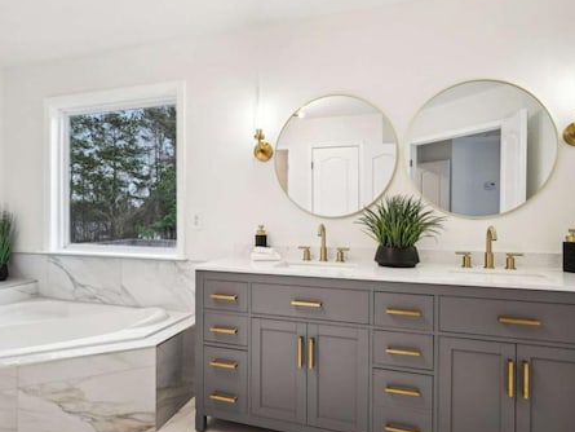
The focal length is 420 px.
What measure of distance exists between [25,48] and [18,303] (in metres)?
1.93

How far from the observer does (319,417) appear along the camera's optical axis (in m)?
2.04

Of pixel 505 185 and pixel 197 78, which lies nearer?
pixel 505 185

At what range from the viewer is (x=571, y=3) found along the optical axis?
2.21 meters

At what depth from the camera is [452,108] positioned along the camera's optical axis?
239cm

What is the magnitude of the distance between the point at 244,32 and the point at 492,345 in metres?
2.33

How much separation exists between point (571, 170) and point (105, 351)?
2.59 metres

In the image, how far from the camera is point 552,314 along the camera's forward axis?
1724mm

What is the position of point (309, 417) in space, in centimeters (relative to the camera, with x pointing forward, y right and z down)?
(206, 10, 99)

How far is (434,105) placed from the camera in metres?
2.41

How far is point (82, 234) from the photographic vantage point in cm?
336

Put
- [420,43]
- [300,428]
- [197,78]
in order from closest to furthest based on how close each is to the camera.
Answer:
1. [300,428]
2. [420,43]
3. [197,78]

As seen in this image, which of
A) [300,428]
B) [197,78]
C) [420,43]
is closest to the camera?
[300,428]

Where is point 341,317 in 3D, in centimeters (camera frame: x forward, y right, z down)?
(201, 26, 49)

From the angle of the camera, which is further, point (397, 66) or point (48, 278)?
point (48, 278)

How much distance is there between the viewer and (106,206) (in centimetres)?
330

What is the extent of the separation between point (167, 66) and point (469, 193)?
2.18 meters

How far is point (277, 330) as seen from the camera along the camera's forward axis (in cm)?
211

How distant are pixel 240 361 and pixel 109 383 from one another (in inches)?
27.6

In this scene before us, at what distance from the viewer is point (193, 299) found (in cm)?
292

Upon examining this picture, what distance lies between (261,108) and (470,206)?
141cm

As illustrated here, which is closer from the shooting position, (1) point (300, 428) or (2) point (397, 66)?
(1) point (300, 428)

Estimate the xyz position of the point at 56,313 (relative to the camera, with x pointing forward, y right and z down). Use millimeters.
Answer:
(3065, -1748, 736)
